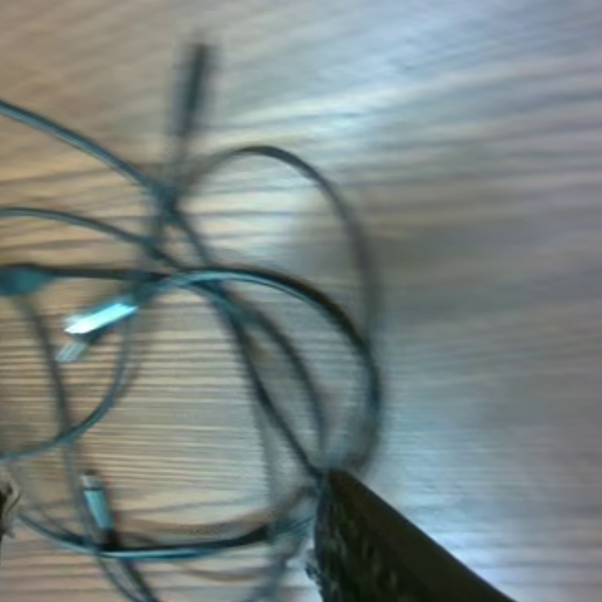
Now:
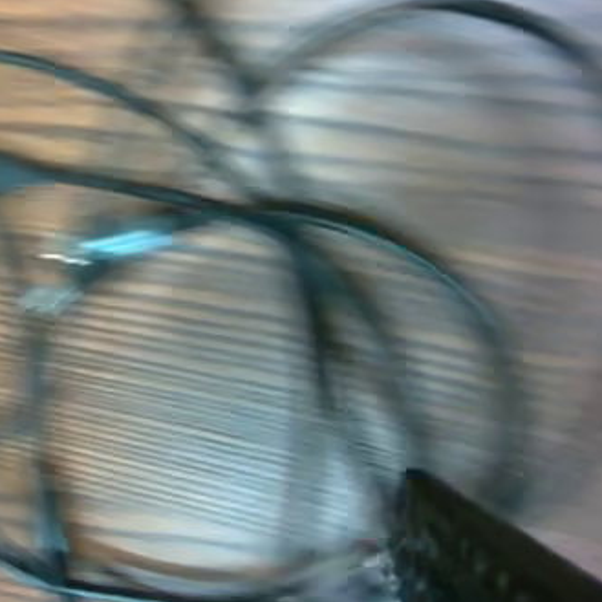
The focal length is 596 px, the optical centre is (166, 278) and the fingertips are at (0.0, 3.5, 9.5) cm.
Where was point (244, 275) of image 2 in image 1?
[191, 316]
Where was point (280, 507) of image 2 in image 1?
[252, 468]
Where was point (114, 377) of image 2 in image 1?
[120, 400]
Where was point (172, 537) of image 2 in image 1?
[184, 505]
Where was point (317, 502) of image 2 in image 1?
[275, 459]
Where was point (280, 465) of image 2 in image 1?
[243, 438]
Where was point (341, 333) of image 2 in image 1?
[257, 342]
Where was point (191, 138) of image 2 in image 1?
[138, 237]
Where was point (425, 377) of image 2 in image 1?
[314, 361]
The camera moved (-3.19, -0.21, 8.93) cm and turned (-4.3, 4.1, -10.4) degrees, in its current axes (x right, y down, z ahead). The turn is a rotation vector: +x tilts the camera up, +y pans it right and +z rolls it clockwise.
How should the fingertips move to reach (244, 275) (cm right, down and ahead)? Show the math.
Same point in image 1: (191, 316)
Lens distortion: small
Without the rotation = (191, 316) rotated by (4.3, -4.1, 10.4) degrees = (145, 271)
Disparity in x = 145 - 244 = -99 px
Pixels from centre = 145 - 166 = -21 px
Depth = (focal length * move right - pixels from centre * move ahead) / disparity = (596 * (-3.19) - (-21) * 8.93) / (-99) = (-1901.24 - (-187.53)) / (-99) = -1713.71 / (-99) = 17.3 cm
Right of the camera = (x - centre x) * depth / focal length = (244 - 166) * 17.3 / 596 = 2.3 cm
Down from the camera = (y - centre y) * depth / focal length = (275 - 278) * 17.3 / 596 = -0.1 cm
From the fingertips = (right, down, depth) - fingertips = (2.3, -0.1, 17.3) - (0.0, 3.5, 9.5) = (2.3, -3.6, 7.8) cm
Between the fingers? no
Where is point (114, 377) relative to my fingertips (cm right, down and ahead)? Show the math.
Same point in image 1: (120, 400)
Lens distortion: small
Without the rotation = (120, 400) rotated by (4.3, -4.1, 10.4) degrees = (61, 341)
Disparity in x = 61 - 114 = -53 px
Pixels from centre = 61 - 166 = -105 px
Depth = (focal length * move right - pixels from centre * move ahead) / disparity = (596 * (-3.19) - (-105) * 8.93) / (-53) = (-1901.24 - (-937.65)) / (-53) = -963.59 / (-53) = 18.2 cm
Right of the camera = (x - centre x) * depth / focal length = (114 - 166) * 18.2 / 596 = -1.6 cm
Down from the camera = (y - centre y) * depth / focal length = (377 - 278) * 18.2 / 596 = 3.0 cm
From the fingertips = (right, down, depth) - fingertips = (-1.6, 3.0, 18.2) - (0.0, 3.5, 9.5) = (-1.6, -0.5, 8.7) cm
Between the fingers? no
